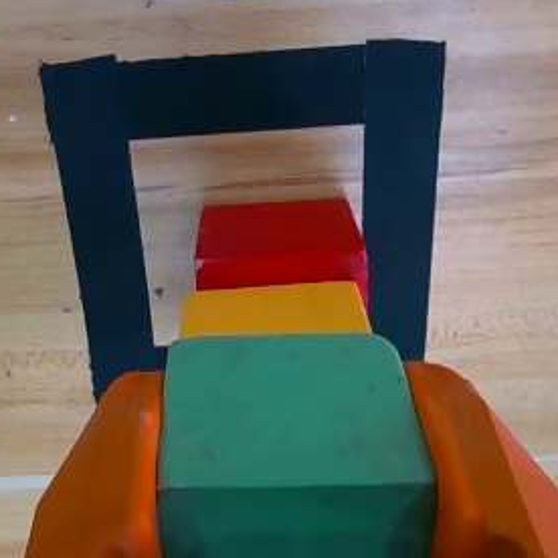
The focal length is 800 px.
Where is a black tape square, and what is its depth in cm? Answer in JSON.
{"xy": [98, 227], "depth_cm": 22.3}
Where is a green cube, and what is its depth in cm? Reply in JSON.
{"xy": [296, 437], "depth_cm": 11.7}
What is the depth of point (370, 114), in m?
0.21
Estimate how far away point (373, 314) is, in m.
0.23
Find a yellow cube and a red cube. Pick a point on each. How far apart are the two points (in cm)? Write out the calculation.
Yellow cube: pixel (273, 308), depth ≈ 16.7 cm
Red cube: pixel (277, 243), depth ≈ 19.2 cm
Difference in the image plane ≈ 1.7 cm
Depth difference = 19.2 - 16.7 = 2.5 cm
Distance = √(difference in the image plane² + depth difference²) = √(1.7² + 2.5²) = 3.0 cm
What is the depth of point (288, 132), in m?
0.21
